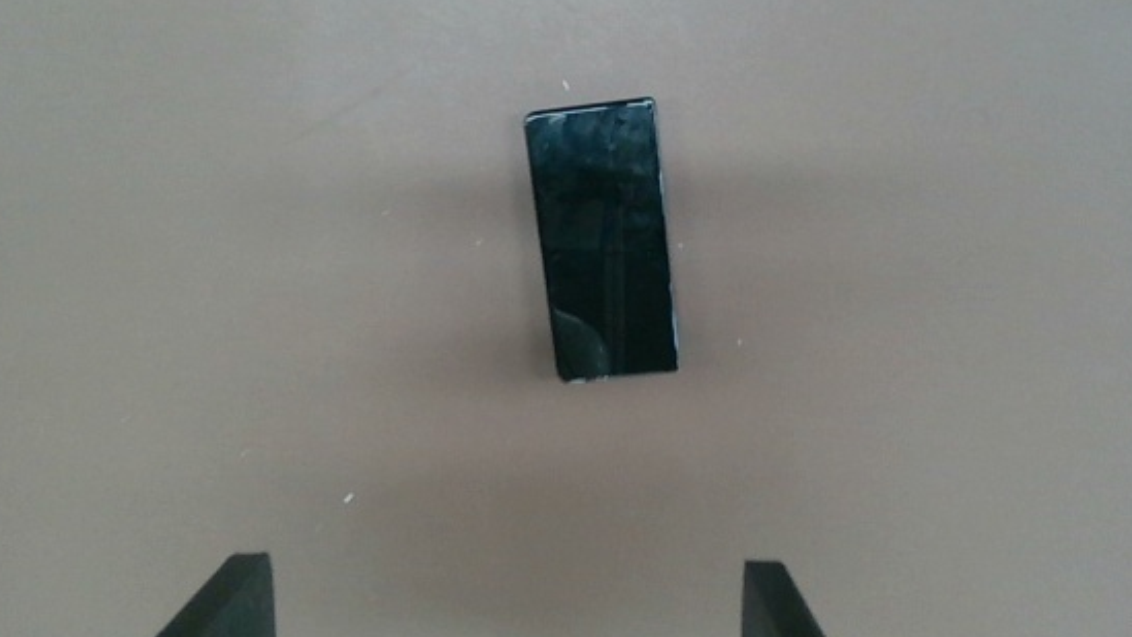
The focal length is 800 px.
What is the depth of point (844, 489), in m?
0.50
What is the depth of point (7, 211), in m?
0.45
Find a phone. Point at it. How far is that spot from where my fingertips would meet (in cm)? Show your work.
Where the fingertips would meet: pixel (515, 578), depth ~ 16.4 cm
Phone: pixel (598, 238), depth ~ 45.0 cm
Ahead = object depth - fingertip depth = 45.0 - 16.4 = 28.6 cm
Right of the fingertips ~ 2.8 cm
Down from the fingertips ~ -8.8 cm
Straight-line distance = sqrt(ahead**2 + right**2 + down**2) = sqrt(28.6**2 + 2.8**2 + (-8.8)**2) = 30.1 cm
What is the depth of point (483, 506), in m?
0.50
